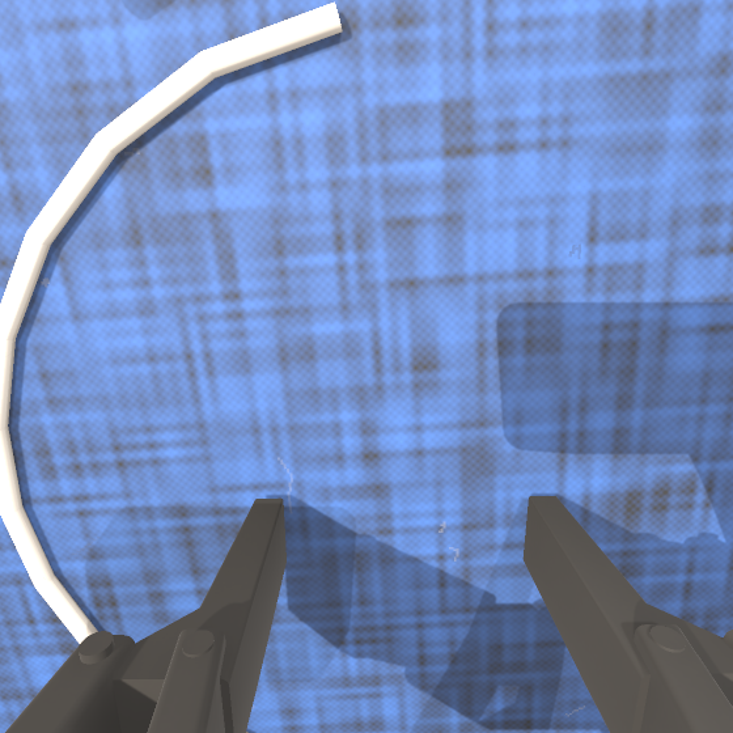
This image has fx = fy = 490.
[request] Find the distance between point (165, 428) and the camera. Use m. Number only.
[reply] 0.116
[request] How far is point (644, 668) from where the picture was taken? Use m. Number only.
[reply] 0.071
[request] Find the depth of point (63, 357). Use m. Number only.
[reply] 0.112
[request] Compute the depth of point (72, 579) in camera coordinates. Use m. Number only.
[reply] 0.128
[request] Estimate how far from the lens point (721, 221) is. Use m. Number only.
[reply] 0.102
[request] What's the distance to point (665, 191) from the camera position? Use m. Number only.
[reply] 0.101
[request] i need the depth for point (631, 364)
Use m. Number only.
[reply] 0.111
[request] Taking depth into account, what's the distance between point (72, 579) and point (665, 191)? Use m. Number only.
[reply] 0.170
